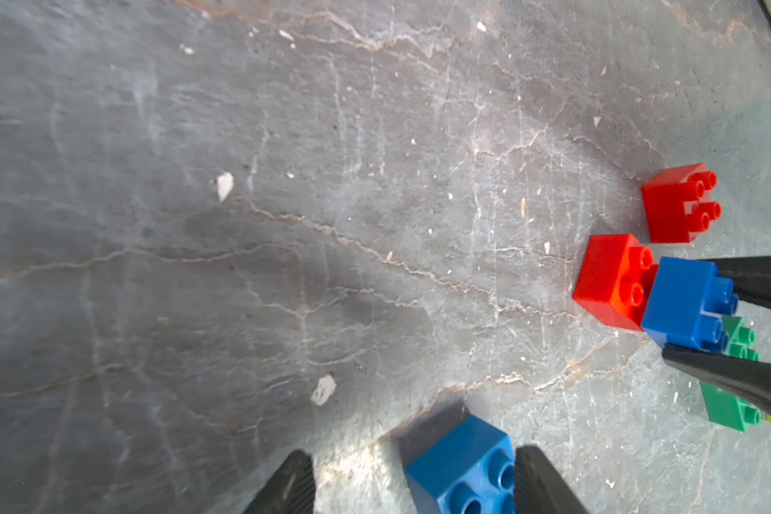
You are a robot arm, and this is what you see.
Looking at the gripper, is the blue brick @ (460, 477) off to its left or its right? Answer: right
vertical offset, wrist-cam image, gripper line to the blue brick @ (460, 477) Answer: down: 0.020 meters
Robot, how far forward along the gripper's pointing direction is the blue brick @ (460, 477) from your fingertips? Answer: approximately 0.012 meters
